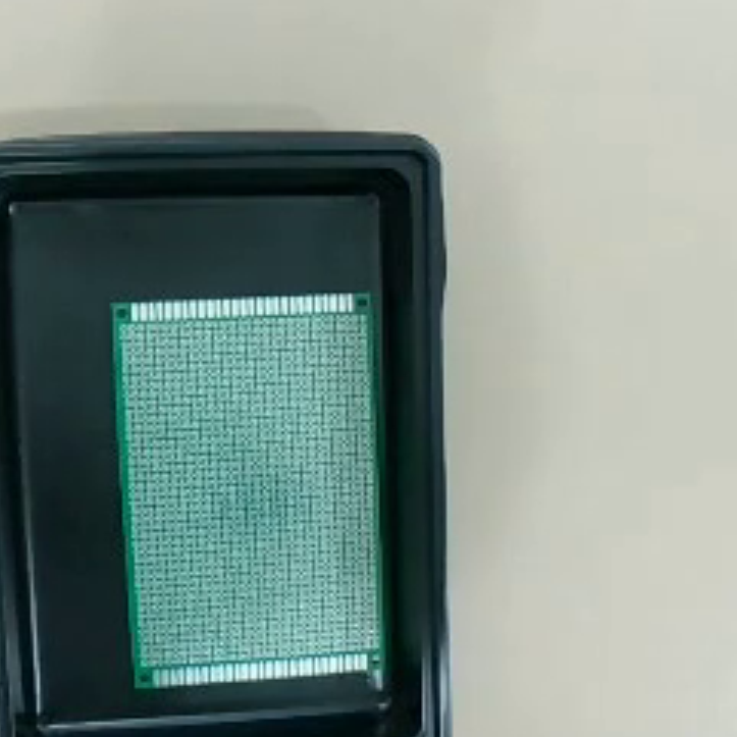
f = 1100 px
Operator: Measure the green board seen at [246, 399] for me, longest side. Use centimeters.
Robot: 11.8 cm
